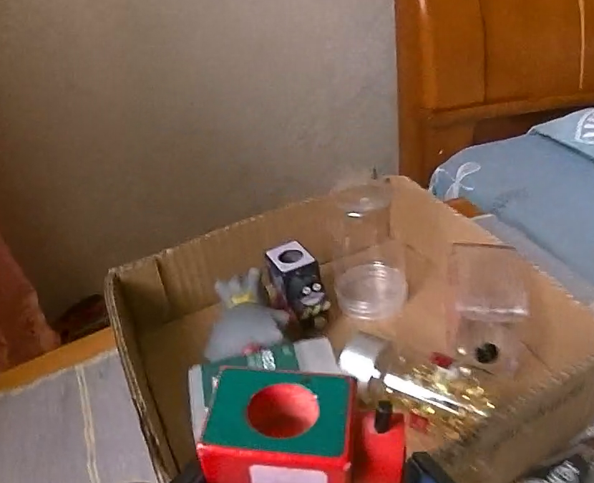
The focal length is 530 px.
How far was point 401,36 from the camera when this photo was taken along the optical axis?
2.719 ft

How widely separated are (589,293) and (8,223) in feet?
2.793

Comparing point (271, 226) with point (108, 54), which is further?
point (108, 54)

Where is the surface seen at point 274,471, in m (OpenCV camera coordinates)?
(-0.005, 0.050, 0.110)

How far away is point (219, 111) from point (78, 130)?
23.8cm

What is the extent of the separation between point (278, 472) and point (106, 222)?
2.814ft

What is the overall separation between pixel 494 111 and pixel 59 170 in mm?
727

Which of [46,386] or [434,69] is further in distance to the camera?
[434,69]

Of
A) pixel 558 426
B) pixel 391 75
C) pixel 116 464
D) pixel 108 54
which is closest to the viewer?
pixel 558 426

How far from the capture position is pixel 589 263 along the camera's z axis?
60.0 centimetres

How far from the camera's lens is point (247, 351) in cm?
30.4

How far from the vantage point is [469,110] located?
32.65 inches

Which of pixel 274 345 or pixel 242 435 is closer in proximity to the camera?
pixel 242 435

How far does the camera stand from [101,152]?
2.756 ft

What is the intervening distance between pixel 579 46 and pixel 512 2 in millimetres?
189

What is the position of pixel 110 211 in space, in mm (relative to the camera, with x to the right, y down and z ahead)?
(-323, -61, 893)

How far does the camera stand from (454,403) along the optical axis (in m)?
0.271

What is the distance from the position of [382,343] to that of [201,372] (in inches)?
4.09

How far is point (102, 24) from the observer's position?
74.7 centimetres

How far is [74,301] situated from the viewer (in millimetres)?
937

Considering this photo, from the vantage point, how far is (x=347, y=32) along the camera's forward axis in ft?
2.979

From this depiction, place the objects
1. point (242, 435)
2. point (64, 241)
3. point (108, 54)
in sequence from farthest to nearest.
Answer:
1. point (64, 241)
2. point (108, 54)
3. point (242, 435)

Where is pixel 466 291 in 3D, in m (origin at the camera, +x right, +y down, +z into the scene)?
(0.099, 0.027, 0.299)
